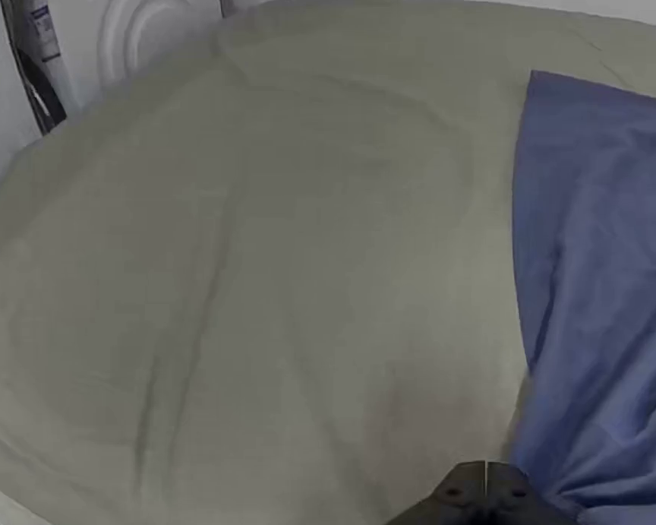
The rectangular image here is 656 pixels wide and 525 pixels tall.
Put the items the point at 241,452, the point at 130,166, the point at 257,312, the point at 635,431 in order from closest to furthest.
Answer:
the point at 635,431 → the point at 241,452 → the point at 257,312 → the point at 130,166

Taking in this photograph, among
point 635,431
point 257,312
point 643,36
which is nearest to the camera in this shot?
point 635,431

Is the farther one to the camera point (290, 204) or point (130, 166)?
point (130, 166)

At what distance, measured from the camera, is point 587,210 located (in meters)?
0.250

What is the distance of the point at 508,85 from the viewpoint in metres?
0.428

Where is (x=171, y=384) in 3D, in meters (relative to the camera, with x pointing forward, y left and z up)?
(0.233, 0.092, -0.064)

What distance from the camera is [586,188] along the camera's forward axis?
0.263m

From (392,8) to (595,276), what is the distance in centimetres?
82.2

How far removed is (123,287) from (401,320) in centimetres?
19.9

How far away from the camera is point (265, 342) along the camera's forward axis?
236 mm

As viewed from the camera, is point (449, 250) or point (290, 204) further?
point (290, 204)

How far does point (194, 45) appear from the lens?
0.788m

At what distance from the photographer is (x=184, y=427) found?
21.5 centimetres

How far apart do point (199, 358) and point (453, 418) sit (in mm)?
142

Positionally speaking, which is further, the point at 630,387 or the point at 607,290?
the point at 607,290

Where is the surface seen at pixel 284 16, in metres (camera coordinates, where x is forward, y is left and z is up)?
(0.868, 0.133, 0.527)

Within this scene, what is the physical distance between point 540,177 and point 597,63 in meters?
0.359

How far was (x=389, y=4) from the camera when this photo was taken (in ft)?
2.880

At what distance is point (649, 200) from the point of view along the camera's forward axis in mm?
247

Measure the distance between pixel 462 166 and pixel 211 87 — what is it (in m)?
0.392

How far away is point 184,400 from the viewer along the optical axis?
225mm

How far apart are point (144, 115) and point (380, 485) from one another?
20.95 inches

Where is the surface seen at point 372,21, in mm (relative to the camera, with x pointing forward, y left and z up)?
(730, -51, 444)
